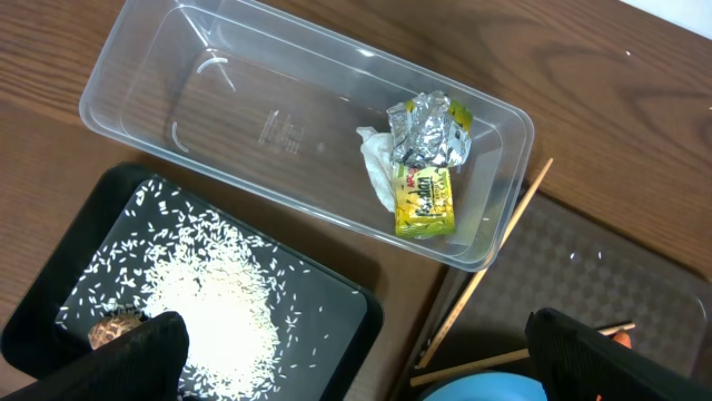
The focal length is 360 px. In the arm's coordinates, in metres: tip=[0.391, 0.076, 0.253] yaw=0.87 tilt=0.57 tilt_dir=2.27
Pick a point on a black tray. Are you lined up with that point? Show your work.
Black tray: pixel (42, 345)
Where the gripper would land: (328, 265)
Offset right in the picture ≈ -0.247 m
Offset up in the picture ≈ -0.073 m
Picture right, in the arm's axes = (cos(yaw), sin(yaw)) = (cos(0.87), sin(0.87)) = (0.645, 0.764)
Picture up, in the arm's axes = (-sin(yaw), cos(yaw)) = (-0.764, 0.645)
Move = offset right * picture right + offset up * picture up = -0.247 * (0.645, 0.764) + (-0.073) * (-0.764, 0.645) = (-0.104, -0.236) m
Target = tip + move = (0.391, 0.076) + (-0.104, -0.236) = (0.287, -0.160) m
Length of the move = sqrt((-0.104)^2 + (-0.236)^2) = 0.258 m
Lined up (within 0.02 m)? 0.258 >= 0.02, so no
